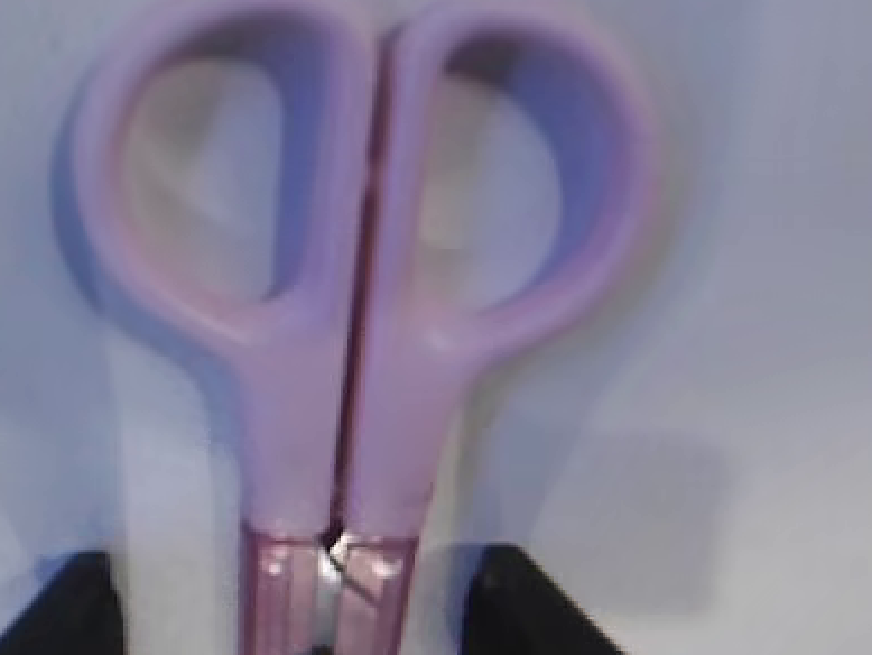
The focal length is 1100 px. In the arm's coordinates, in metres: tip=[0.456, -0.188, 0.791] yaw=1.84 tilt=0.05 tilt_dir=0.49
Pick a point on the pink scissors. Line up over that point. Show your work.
Pink scissors: at (339, 438)
Spot straight below the gripper: (287, 581)
Gap right in the picture ≈ 0.005 m
Gap up in the picture ≈ 0.019 m
Picture right, in the arm's axes = (cos(yaw), sin(yaw)) = (cos(1.84), sin(1.84)) = (-0.266, 0.964)
Picture up, in the arm's axes = (-sin(yaw), cos(yaw)) = (-0.964, -0.266)
Move = gap right × picture right + gap up × picture up = 0.005 × (-0.266, 0.964) + 0.019 × (-0.964, -0.266) = (-0.020, 0.000) m
Target = tip + move = (0.456, -0.188) + (-0.020, 0.000) = (0.436, -0.188) m
Length of the move = √((-0.020)² + 0.000²) = 0.02000 m
Already lined up (within 0.02 m)? 0.02000 ≥ 0.02, so no
